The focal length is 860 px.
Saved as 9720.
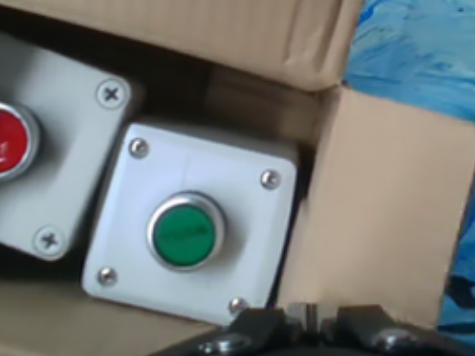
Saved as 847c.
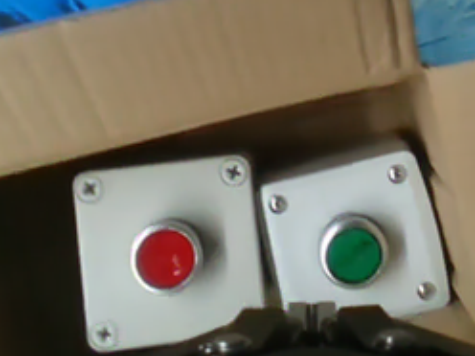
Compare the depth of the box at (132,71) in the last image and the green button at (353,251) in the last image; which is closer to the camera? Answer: box
